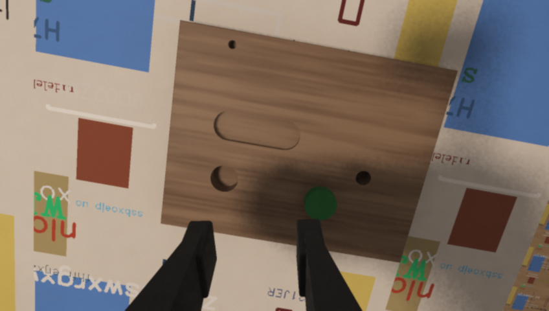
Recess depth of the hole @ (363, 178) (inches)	0.5 inches
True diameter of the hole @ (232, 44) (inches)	0.2 inches
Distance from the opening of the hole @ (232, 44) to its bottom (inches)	0.3 inches
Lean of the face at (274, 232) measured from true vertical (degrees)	90 deg
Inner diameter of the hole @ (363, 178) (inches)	0.4 inches
